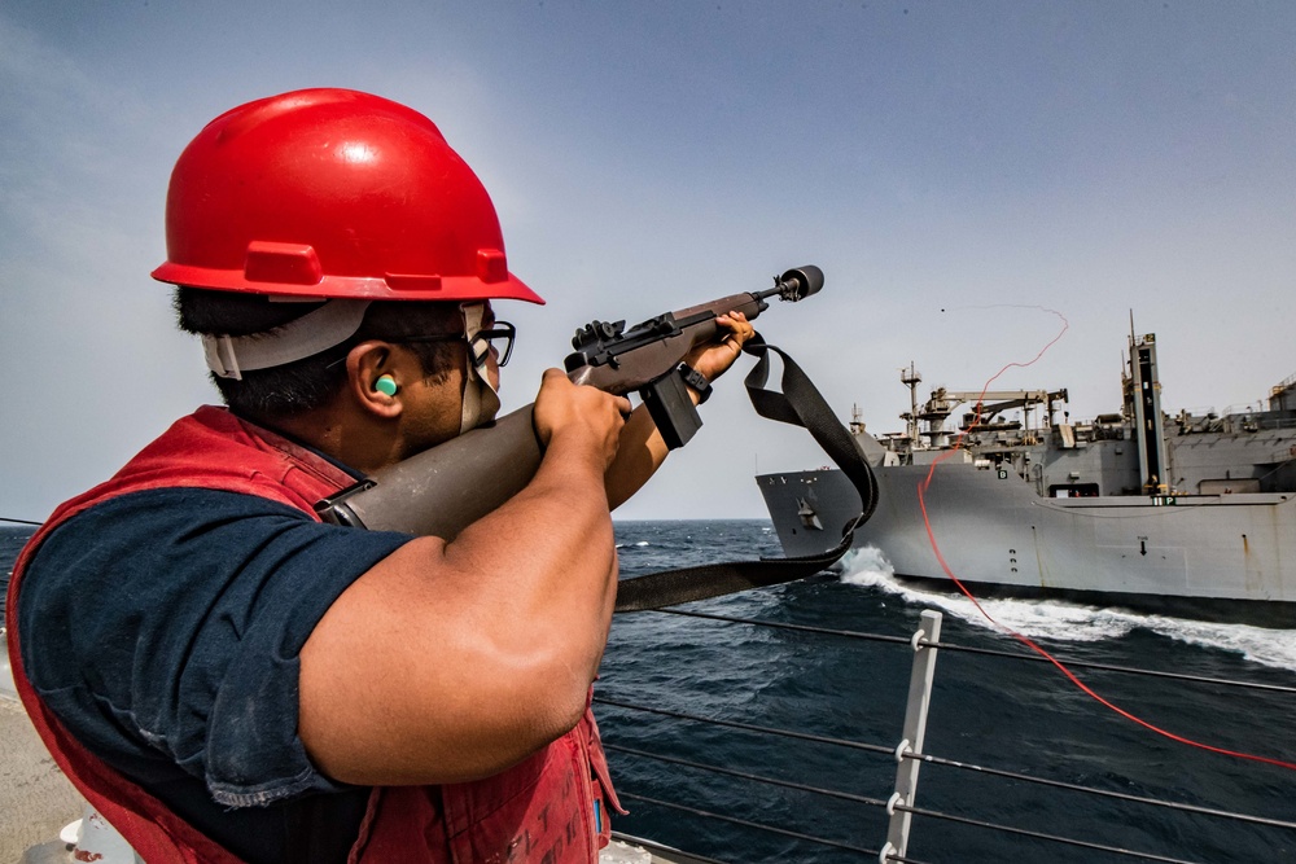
How far away from the viewer does the rifle sit, in millimeters? Just the number.
629
Can you tell how far pixel (x=394, y=696) is from the camera, in millimeters? Just the number.
371
depth of the red hard hat
Measure in millimeters. Just the number.
562
